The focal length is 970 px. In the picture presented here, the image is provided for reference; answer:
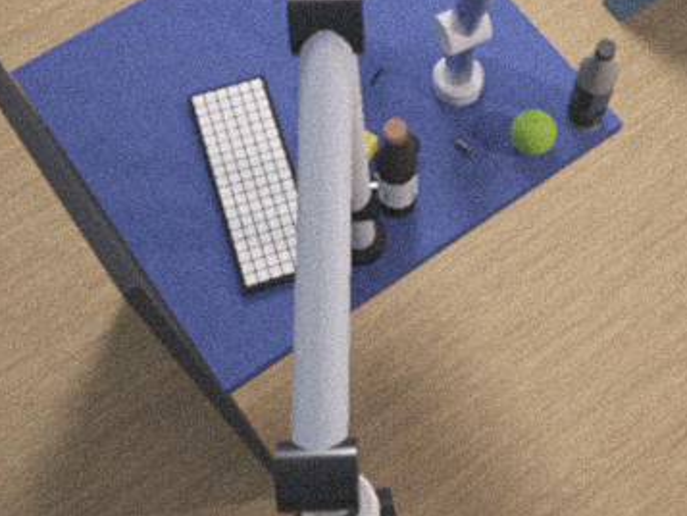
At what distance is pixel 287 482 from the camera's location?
804mm

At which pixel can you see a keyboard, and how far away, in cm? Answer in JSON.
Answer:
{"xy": [251, 180], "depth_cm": 153.7}

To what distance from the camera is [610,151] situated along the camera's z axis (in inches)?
100.28

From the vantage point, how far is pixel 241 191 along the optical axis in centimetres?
153.0

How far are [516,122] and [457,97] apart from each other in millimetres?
111

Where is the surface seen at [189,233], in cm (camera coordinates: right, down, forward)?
(-23.6, -3.7, 152.8)

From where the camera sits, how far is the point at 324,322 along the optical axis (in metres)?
0.834

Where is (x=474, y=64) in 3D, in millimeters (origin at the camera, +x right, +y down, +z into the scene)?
(213, -314, 1569)

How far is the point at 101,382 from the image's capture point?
240.6cm

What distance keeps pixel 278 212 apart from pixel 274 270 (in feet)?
0.317

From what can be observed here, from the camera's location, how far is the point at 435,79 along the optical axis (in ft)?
5.132

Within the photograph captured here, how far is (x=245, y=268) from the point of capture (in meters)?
1.482

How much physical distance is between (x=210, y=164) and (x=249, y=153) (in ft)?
0.206

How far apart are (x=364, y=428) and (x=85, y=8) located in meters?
1.439

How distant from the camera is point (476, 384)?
2.339m
